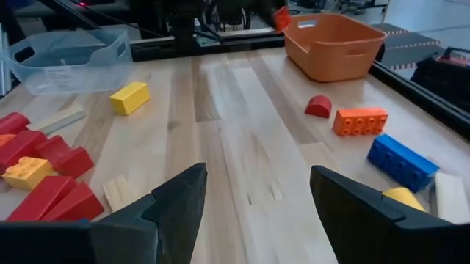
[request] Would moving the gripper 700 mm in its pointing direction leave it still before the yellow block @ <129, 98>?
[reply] No
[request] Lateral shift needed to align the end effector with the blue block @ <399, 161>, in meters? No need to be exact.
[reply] right by 0.16
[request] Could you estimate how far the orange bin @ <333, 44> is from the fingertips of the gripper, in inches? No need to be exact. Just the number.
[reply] 14
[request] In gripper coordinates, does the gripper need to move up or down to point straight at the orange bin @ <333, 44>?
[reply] up
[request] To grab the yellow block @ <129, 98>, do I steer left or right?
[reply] left
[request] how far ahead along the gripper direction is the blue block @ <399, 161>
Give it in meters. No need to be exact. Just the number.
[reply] 0.14
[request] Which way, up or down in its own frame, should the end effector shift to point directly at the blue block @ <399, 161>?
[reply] down
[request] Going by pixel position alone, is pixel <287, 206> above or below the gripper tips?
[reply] Below
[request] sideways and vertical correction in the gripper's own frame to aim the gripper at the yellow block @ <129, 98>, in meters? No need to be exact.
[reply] left by 0.19, down by 0.03
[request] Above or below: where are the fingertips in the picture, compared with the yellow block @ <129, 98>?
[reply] Below
